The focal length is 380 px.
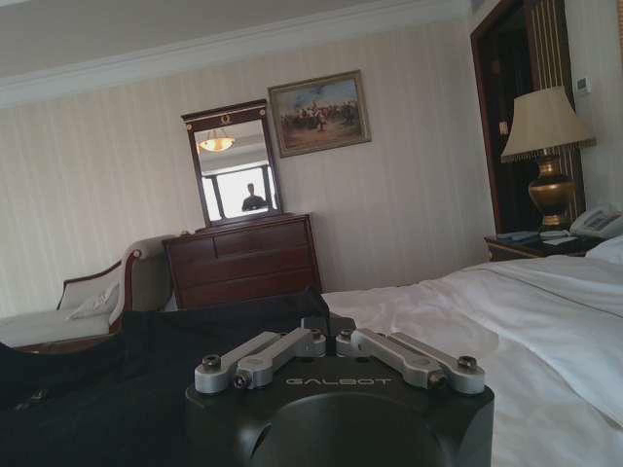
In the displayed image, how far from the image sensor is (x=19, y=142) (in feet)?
11.198

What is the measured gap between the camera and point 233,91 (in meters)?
3.303

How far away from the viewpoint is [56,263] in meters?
3.510

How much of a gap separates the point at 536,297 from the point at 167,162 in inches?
125.09

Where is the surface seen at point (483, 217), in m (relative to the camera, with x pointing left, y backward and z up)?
(-1.521, -3.294, 0.167)

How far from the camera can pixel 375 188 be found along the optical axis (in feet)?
10.920

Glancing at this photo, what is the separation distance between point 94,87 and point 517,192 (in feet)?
12.197

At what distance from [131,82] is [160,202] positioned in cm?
108.2

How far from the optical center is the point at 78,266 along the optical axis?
3507 mm

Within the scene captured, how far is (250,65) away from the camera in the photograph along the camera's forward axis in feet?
10.741

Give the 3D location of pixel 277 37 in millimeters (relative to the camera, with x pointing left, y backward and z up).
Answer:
(252, -3239, 1702)

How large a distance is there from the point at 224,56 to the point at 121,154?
1.256 m

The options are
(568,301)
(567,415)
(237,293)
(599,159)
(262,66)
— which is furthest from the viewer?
(262,66)

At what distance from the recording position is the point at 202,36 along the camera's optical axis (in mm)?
3194

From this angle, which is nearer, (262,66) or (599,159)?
(599,159)

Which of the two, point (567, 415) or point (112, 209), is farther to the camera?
point (112, 209)

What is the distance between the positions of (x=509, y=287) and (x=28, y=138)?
13.175 feet

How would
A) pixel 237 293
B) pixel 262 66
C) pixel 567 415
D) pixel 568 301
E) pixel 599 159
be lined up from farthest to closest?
pixel 262 66, pixel 237 293, pixel 599 159, pixel 568 301, pixel 567 415

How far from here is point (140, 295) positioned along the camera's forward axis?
2870 mm

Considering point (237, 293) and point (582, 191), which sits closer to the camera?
point (582, 191)

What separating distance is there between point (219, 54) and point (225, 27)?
23.5cm

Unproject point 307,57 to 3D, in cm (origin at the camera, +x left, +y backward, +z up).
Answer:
(0.3, -324.7, 152.9)

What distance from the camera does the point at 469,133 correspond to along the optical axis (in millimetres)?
3237
